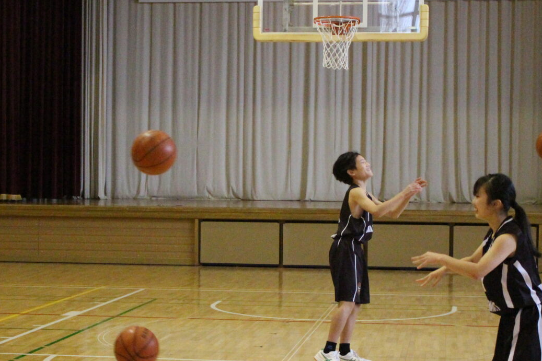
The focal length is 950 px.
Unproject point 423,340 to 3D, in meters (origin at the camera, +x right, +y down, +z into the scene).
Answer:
(1.23, 1.29, 7.62)

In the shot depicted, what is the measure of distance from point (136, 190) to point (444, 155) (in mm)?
5721

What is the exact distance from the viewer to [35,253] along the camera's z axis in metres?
13.5

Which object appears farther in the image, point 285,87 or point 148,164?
point 285,87

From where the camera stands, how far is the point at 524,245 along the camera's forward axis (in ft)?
13.6

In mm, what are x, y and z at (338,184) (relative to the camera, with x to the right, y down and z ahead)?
(1254, 69, 17534)

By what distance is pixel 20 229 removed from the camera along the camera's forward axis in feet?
44.4

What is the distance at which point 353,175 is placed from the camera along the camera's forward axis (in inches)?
244

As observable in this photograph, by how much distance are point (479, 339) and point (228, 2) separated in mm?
11071

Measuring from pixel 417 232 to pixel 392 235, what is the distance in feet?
1.12

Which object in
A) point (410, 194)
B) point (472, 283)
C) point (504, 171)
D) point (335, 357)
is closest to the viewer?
point (410, 194)

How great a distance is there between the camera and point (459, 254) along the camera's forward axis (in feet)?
42.0

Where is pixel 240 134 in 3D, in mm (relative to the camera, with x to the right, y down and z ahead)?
(-578, -859, 17767)

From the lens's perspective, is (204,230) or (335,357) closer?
(335,357)

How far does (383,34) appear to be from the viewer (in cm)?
1153

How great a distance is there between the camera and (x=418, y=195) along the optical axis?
17859mm

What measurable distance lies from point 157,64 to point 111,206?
16.6 ft

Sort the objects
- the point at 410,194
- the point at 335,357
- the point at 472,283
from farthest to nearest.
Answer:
the point at 472,283, the point at 335,357, the point at 410,194

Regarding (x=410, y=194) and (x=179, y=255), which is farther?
(x=179, y=255)

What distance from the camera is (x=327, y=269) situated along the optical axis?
42.6ft

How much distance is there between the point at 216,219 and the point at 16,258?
116 inches

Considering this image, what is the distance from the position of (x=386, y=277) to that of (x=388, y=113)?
5.85m

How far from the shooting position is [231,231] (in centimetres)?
1329
